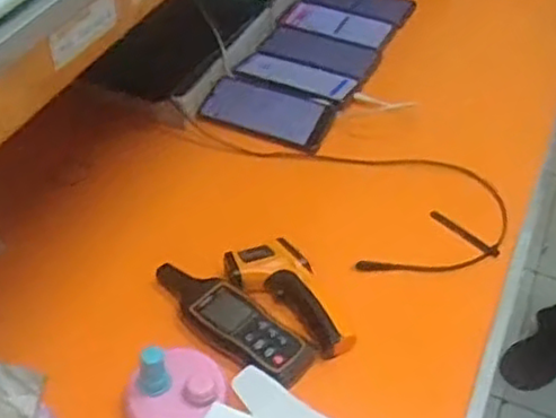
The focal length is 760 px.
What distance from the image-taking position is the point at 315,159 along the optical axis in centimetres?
98.3

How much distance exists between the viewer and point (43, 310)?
33.01 inches

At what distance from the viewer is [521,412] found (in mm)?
1849

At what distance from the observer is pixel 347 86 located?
41.70 inches

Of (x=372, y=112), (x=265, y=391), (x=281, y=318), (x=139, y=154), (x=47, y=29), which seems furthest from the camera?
(x=372, y=112)

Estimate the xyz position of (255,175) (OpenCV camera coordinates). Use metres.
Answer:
(-0.029, -0.043, 0.974)

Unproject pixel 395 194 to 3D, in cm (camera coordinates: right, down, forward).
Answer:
(14.8, -1.8, 97.1)

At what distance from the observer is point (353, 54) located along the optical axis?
1134mm

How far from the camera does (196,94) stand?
3.397ft

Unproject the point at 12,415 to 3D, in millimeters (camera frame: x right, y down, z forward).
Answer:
(-238, 184, 675)

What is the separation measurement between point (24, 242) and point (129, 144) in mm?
180

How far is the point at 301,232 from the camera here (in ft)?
3.28

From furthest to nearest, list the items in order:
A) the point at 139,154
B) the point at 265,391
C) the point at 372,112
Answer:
the point at 372,112 > the point at 139,154 > the point at 265,391

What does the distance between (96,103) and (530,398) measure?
4.415ft

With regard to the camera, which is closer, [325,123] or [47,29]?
[47,29]

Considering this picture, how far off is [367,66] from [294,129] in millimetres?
189

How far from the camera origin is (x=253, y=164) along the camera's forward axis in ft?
3.20

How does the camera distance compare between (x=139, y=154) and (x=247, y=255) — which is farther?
(x=139, y=154)

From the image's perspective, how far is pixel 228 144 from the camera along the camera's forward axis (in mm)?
980

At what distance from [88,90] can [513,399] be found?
134.3 cm

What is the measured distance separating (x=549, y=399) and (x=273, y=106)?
45.59 inches

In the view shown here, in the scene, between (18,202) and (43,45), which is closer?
(43,45)

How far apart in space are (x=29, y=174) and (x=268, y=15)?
1.622 ft
